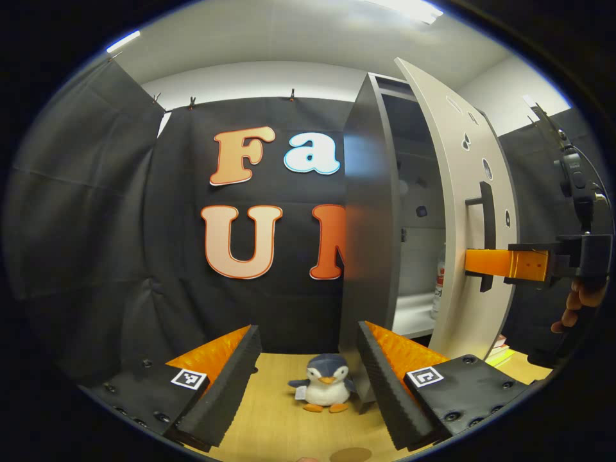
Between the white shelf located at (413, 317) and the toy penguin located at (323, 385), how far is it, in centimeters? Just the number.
27.2
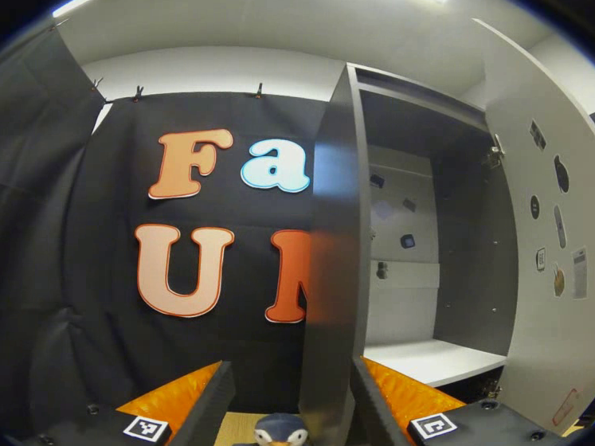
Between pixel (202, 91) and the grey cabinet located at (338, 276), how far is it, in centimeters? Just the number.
101.3
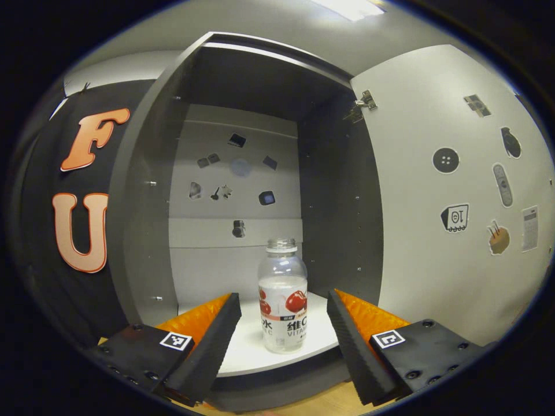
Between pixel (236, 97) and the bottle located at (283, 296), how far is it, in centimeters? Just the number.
51.4
